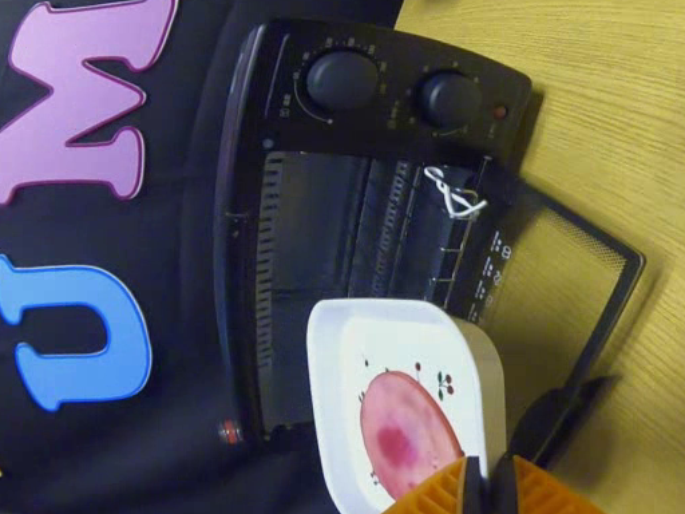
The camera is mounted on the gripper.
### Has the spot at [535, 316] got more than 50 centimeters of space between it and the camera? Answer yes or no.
No.

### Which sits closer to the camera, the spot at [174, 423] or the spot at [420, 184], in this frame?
The spot at [420, 184] is the nearer one.

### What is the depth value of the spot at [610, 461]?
The depth is 21.0 centimeters.

